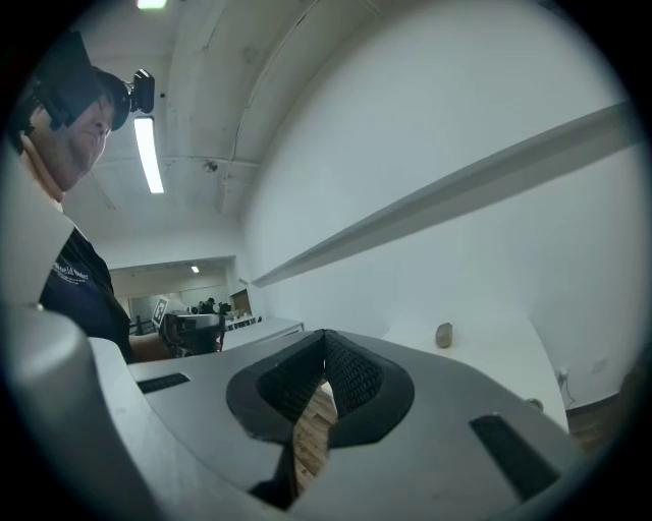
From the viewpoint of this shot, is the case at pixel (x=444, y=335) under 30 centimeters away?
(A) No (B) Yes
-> A
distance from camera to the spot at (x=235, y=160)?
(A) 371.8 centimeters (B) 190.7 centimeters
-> B
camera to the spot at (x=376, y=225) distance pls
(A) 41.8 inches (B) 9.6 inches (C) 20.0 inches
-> A
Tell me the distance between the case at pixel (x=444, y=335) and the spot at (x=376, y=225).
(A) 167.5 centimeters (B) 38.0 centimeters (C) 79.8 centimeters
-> C
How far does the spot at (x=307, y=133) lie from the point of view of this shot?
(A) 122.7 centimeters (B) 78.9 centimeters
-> A
